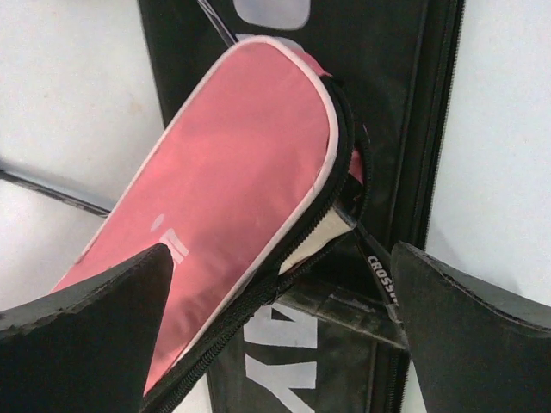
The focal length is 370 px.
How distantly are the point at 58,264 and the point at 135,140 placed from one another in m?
0.133

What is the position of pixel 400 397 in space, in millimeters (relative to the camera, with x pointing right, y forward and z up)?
(73, 214, -112)

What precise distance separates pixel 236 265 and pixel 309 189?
41mm

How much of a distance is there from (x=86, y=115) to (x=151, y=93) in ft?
0.201

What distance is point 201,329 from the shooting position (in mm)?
146

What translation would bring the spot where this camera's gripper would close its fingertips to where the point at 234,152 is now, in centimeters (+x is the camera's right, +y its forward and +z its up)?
(-1.9, 0.6, 4.1)

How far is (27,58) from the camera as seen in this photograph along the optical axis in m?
0.288

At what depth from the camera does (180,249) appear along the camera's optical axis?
0.162m

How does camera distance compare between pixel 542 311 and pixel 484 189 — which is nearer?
pixel 542 311

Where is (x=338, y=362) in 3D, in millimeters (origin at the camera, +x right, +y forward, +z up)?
(38, 223, -95)

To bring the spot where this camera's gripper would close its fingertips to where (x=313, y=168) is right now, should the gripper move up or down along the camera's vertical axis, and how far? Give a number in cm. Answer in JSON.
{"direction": "up", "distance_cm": 3.2}

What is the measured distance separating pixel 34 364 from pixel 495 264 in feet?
0.654

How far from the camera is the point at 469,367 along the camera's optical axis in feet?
0.278

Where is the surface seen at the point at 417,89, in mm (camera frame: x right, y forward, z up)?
(71, 183, 58)

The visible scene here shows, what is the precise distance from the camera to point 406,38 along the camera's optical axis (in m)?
0.181

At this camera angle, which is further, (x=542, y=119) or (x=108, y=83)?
(x=108, y=83)

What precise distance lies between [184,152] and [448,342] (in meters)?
0.132

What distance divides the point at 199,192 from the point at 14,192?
0.243m

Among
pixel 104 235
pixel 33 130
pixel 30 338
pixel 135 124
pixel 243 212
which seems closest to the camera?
pixel 30 338

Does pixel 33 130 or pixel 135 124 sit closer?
pixel 135 124

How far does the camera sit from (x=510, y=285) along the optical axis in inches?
7.39

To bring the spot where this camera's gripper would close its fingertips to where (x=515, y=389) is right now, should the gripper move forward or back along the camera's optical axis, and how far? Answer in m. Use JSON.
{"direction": "back", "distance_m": 0.081}

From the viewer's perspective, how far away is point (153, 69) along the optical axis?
9.55 inches

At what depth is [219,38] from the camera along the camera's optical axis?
22.1 centimetres

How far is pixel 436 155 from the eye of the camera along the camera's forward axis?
0.190 metres

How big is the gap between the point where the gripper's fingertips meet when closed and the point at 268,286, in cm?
1.4

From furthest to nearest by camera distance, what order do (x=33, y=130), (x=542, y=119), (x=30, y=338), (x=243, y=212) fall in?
(x=33, y=130) → (x=542, y=119) → (x=243, y=212) → (x=30, y=338)
